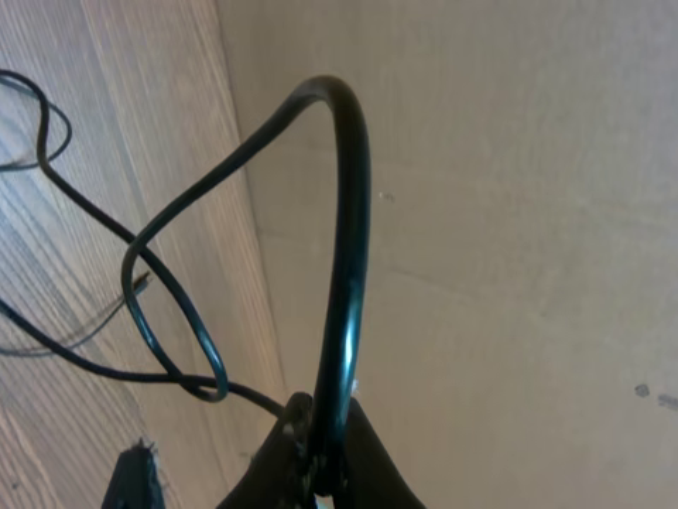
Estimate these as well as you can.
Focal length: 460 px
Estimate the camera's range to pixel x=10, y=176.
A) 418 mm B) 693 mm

A) 418 mm

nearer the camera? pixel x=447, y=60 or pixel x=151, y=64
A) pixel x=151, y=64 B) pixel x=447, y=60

B) pixel x=447, y=60

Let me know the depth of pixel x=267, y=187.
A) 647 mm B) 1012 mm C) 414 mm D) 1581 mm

A) 647 mm

